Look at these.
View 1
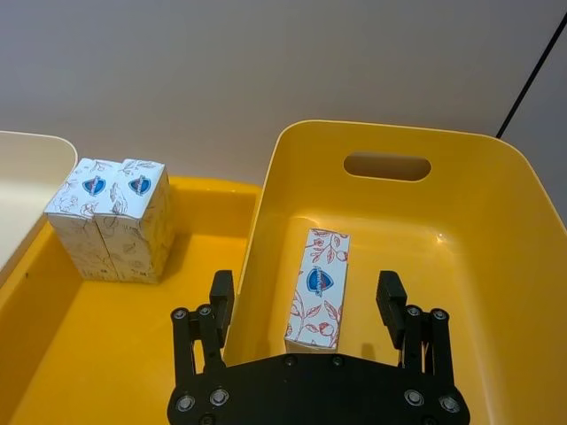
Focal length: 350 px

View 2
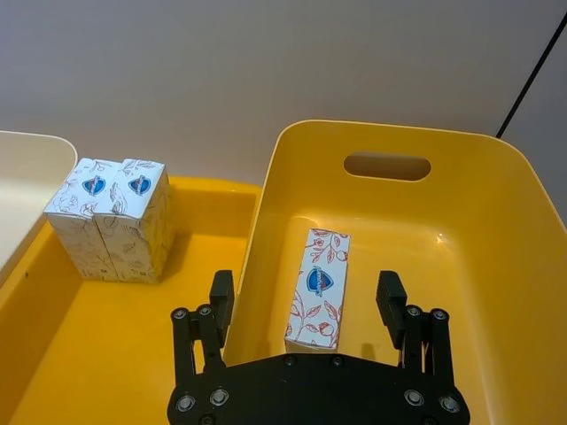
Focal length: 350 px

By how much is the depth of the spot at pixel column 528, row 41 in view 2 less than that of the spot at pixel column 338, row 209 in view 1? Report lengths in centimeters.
13.2
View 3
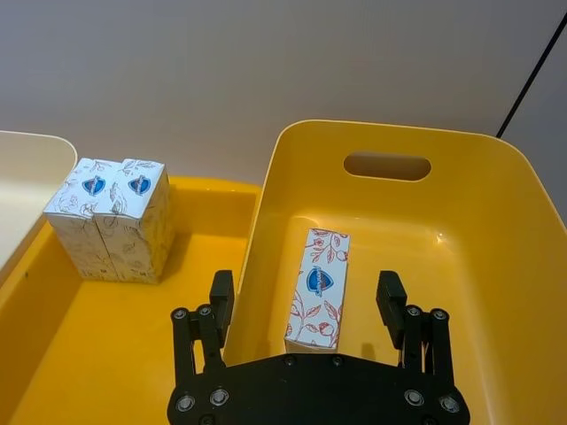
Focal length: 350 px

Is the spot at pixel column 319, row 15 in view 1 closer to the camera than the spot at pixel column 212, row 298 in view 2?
Nope.
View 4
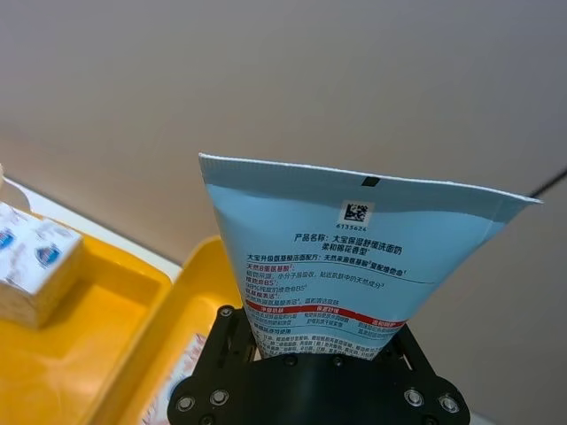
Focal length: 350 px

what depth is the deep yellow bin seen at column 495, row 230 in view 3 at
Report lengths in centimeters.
30.0
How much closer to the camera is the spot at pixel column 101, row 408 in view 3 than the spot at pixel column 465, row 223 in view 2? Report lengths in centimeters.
8.4
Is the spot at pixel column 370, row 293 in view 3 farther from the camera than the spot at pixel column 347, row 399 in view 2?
Yep.
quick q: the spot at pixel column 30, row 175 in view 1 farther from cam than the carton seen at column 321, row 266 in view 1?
Yep.
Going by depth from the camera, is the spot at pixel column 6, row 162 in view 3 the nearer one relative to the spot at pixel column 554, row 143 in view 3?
Nope.
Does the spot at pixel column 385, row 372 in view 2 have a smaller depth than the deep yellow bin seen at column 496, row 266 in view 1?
Yep.
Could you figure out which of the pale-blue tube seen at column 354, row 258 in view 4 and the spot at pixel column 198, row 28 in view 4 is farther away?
spot at pixel column 198, row 28 in view 4
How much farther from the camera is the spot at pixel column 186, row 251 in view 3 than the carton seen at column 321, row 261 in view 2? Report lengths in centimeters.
7.5
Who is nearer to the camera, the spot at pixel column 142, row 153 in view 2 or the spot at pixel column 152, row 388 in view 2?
spot at pixel column 152, row 388 in view 2
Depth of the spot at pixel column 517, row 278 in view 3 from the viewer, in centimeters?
26.5
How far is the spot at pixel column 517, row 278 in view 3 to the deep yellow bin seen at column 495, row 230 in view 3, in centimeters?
5.0
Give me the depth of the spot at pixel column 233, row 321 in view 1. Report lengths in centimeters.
17.5
